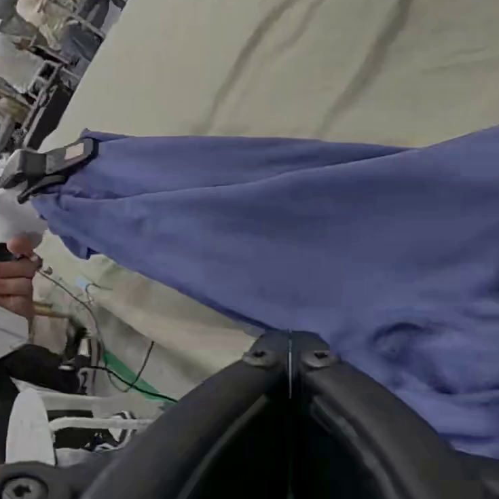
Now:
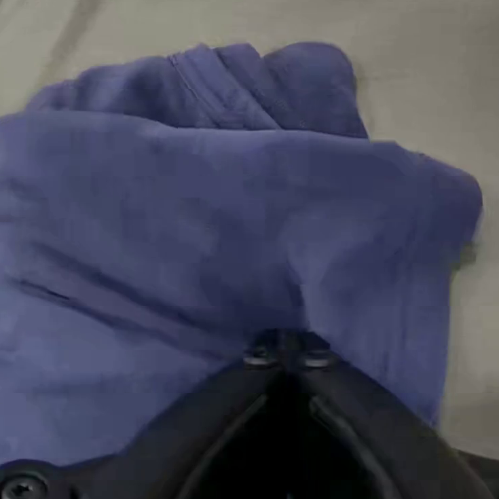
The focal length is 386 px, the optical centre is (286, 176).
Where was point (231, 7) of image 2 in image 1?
[497, 90]
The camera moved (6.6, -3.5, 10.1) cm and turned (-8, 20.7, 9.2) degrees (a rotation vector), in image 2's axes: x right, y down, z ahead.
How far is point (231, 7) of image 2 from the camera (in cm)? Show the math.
Match in image 1: (497, 90)
Lens distortion: too large to triangulate
Depth ≈ 16.4 cm
